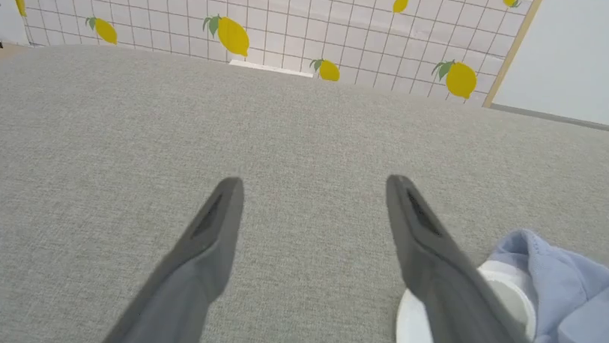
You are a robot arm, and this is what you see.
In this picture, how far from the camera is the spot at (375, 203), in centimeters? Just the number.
26.5
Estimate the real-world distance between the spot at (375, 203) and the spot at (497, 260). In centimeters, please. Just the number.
8.5
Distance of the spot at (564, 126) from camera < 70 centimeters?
Yep
